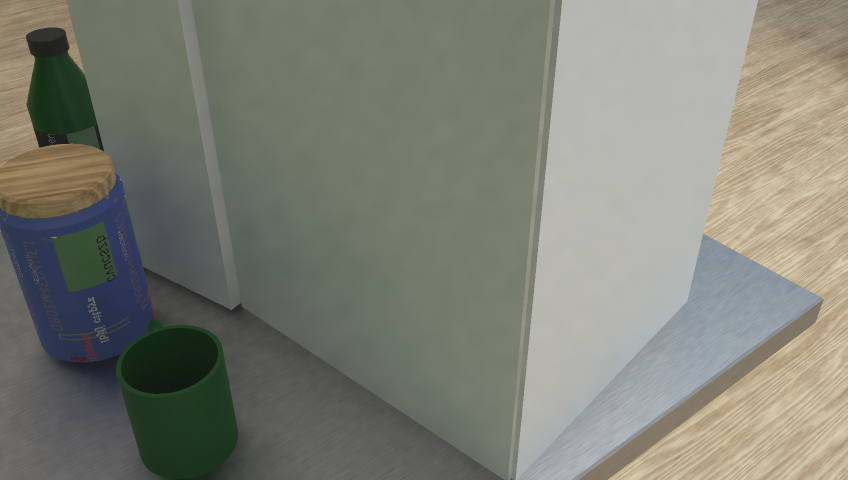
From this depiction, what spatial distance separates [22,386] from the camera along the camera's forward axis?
0.615m

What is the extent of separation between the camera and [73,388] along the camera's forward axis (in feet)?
2.012

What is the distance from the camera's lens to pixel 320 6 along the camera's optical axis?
0.460m

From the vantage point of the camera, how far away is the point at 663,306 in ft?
2.126

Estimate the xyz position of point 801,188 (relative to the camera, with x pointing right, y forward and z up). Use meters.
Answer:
(0.905, 2.021, 0.124)

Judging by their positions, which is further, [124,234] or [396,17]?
[124,234]

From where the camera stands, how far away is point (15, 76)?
2538 millimetres

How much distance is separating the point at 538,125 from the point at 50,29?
1.556 feet

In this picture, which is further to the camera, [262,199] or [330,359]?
[330,359]

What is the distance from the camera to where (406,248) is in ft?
1.659

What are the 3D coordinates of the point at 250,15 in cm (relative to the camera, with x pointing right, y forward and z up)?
(-10.4, 50.5, 13.5)

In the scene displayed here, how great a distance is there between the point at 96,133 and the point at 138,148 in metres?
0.097

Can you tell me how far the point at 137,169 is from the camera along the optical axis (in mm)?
655

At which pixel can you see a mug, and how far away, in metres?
(186, 416), 0.517 metres

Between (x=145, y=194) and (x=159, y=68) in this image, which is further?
(x=145, y=194)

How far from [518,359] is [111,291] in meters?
0.306

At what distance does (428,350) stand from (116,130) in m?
0.303

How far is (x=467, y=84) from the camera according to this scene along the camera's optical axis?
1.357ft
